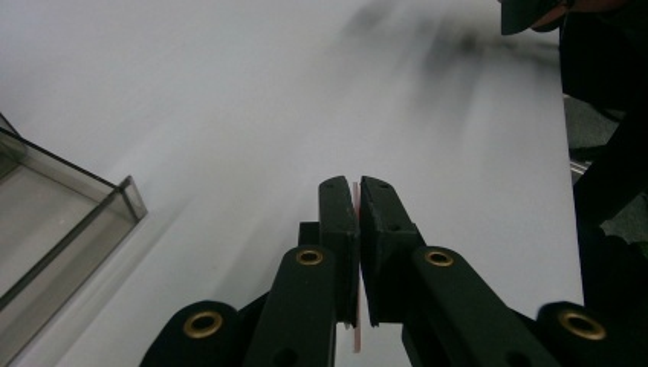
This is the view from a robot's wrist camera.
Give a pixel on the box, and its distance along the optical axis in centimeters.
(52, 222), 14.8 cm
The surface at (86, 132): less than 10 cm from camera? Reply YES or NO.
NO
